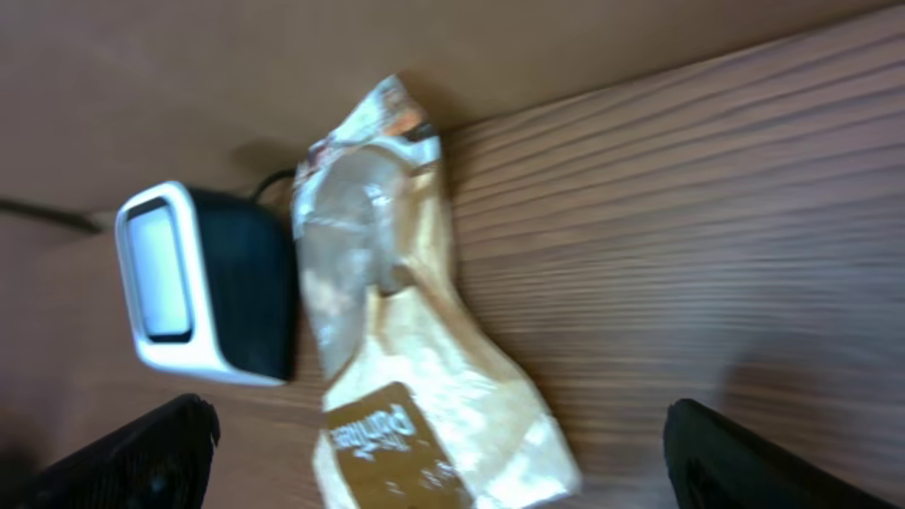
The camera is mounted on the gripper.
**Robot, is the snack bag at (441, 437) under 9 in from your finger tips?**
Yes

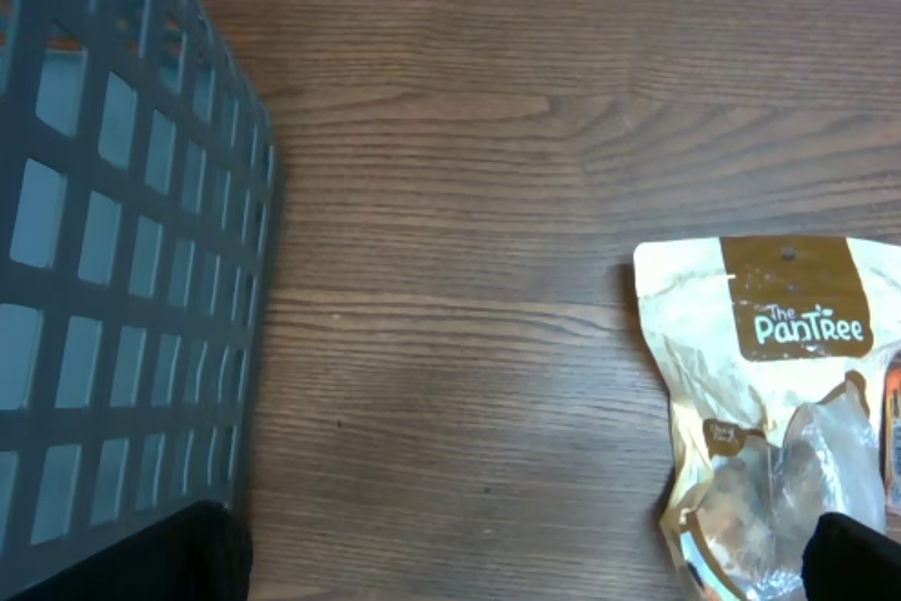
**Robot, is the dark plastic grid basket at (111, 181) under 3 in from your finger tips?**
No

